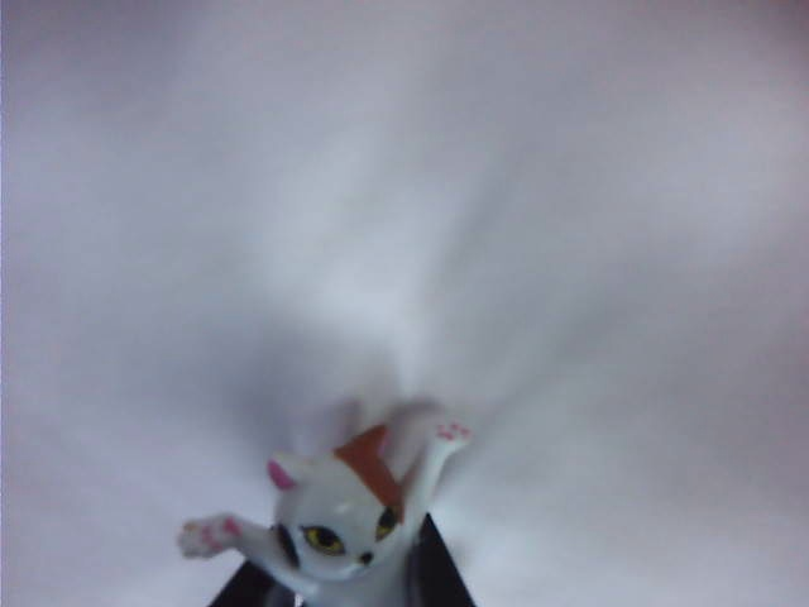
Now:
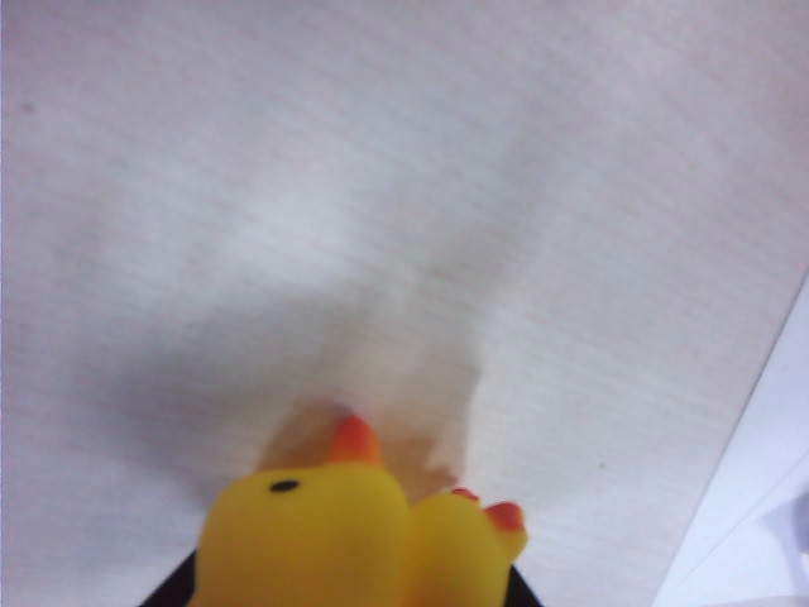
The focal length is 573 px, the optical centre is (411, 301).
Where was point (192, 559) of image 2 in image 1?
on the gripper
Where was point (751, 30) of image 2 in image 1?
out of view
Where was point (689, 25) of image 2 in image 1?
out of view
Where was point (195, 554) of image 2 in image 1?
on the gripper
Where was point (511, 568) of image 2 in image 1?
on the gripper
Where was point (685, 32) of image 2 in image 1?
out of view
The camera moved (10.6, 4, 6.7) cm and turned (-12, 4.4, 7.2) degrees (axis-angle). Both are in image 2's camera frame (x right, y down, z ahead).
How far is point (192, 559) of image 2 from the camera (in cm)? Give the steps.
In image 1: it moves with the camera, so can't triangulate
Estimated depth ≈ 8.3 cm
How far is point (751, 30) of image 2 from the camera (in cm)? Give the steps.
In image 1: out of view, so can't triangulate
Estimated depth ≈ 7.1 cm
